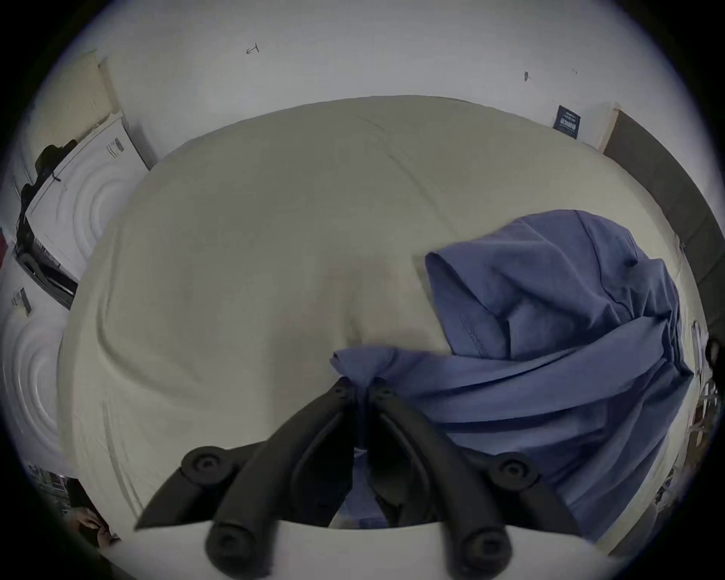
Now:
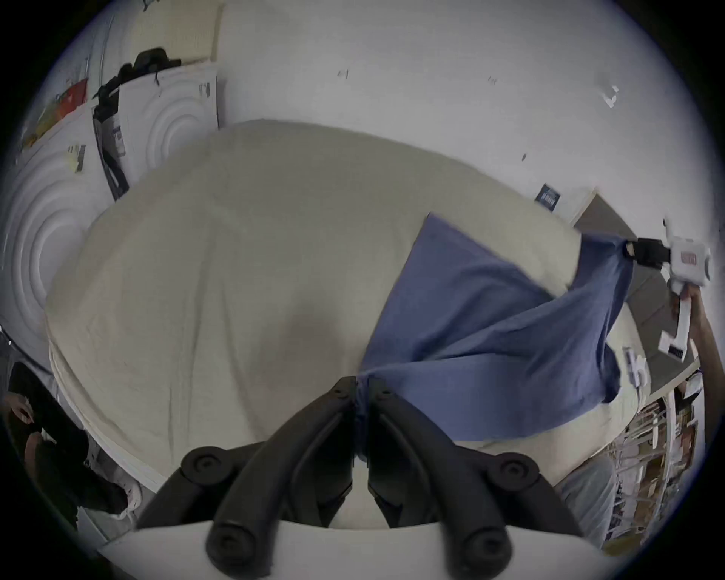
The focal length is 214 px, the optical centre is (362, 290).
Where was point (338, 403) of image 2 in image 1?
on the gripper
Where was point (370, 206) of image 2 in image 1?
[257, 272]
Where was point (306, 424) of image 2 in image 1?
on the gripper
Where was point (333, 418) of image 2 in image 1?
on the gripper
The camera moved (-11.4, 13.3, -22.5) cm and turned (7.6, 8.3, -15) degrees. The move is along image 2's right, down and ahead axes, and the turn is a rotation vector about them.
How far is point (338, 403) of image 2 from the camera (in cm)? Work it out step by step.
In image 1: it moves with the camera, so can't triangulate
Estimated depth ≈ 8.4 cm
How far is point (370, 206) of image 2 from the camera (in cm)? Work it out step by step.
In image 1: (257, 272)
Lens distortion: too large to triangulate
Estimated depth ≈ 36.8 cm
